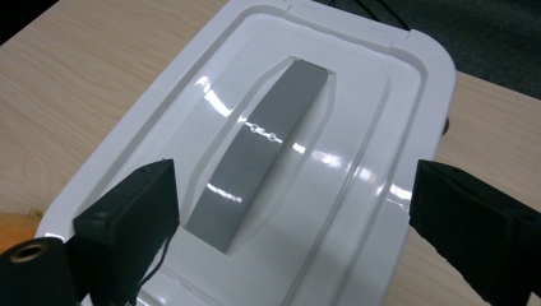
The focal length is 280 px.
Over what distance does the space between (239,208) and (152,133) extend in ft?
0.25

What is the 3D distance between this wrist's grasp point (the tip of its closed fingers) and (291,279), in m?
0.06

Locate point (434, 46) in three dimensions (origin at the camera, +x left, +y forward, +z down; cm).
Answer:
(-10.6, 17.8, -6.9)

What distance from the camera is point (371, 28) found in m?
0.19

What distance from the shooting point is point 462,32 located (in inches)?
46.98

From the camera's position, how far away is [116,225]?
0.06 meters

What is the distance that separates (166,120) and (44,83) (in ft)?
0.99

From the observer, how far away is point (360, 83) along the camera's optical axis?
177 mm

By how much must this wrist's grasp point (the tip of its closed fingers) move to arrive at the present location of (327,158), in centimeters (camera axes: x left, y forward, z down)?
(-2.4, 4.6, -0.3)

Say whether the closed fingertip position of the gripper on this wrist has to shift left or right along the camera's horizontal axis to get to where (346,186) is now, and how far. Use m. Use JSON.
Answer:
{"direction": "right", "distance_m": 0.033}

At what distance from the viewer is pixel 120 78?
35.7 centimetres

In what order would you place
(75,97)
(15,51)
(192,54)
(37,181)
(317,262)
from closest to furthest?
(317,262) → (192,54) → (37,181) → (75,97) → (15,51)

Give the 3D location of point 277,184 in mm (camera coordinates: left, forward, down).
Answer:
(-4, 151, 17)

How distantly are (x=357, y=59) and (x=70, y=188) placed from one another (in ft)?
0.63

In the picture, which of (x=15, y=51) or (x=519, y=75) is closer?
(x=15, y=51)

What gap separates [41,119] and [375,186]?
38.9 cm

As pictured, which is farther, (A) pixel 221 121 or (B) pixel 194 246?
(A) pixel 221 121

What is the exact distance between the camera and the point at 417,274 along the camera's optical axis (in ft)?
0.79

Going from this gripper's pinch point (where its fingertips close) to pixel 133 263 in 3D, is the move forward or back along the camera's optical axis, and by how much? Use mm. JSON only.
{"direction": "back", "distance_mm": 47}

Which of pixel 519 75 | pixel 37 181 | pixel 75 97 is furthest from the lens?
pixel 519 75

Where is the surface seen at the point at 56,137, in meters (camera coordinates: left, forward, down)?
(0.251, 0.324, -0.018)

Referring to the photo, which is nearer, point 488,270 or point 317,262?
point 488,270

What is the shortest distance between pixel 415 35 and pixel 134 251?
20.2cm

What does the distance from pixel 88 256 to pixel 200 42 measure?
0.17m

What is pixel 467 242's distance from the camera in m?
0.07

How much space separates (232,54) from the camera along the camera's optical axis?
0.641ft

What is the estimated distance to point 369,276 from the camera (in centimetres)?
13.2
